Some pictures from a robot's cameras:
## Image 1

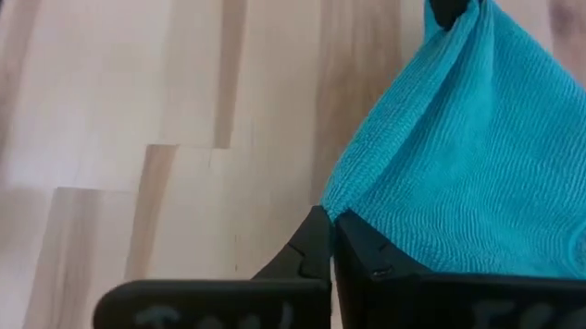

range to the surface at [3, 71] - 17.0 centimeters
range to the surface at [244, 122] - 16.1 centimeters
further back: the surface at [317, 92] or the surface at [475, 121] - the surface at [317, 92]
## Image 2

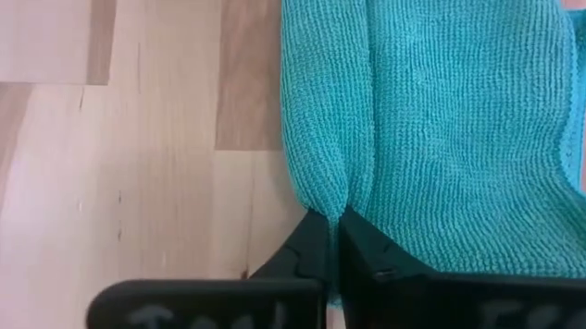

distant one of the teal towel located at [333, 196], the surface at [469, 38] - the surface at [469, 38]
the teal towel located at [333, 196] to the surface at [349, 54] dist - 5.6 centimeters
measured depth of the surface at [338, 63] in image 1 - 16.7 centimeters
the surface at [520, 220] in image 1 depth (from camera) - 13.3 centimeters
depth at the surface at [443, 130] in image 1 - 13.1 centimeters
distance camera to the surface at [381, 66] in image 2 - 11.9 centimeters
